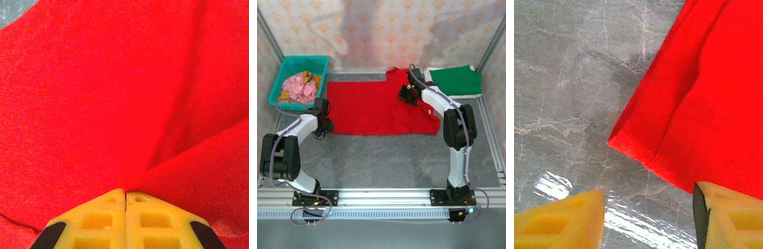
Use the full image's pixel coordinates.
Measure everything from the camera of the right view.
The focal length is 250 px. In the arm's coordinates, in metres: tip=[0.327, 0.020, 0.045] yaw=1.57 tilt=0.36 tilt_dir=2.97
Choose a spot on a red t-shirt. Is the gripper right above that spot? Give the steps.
Red t-shirt: pixel (750, 78)
Where the gripper would land: (645, 167)
Error right in the image ≈ 0.053 m
Error up in the image ≈ 0.044 m
Image right, in the arm's axes = (cos(yaw), sin(yaw)) = (cos(1.57), sin(1.57)) = (0.001, 1.000)
Image up, in the arm's axes = (-sin(yaw), cos(yaw)) = (-1.000, 0.001)
Move = error right * image right + error up * image up = 0.053 * (0.001, 1.000) + 0.044 * (-1.000, 0.001) = (-0.044, 0.053) m
Goal = tip + move = (0.327, 0.020) + (-0.044, 0.053) = (0.283, 0.073) m
Length of the move = sqrt((-0.044)^2 + 0.053^2) = 0.069 m
Lined up (within 0.02 m)? 0.069 >= 0.02, so no
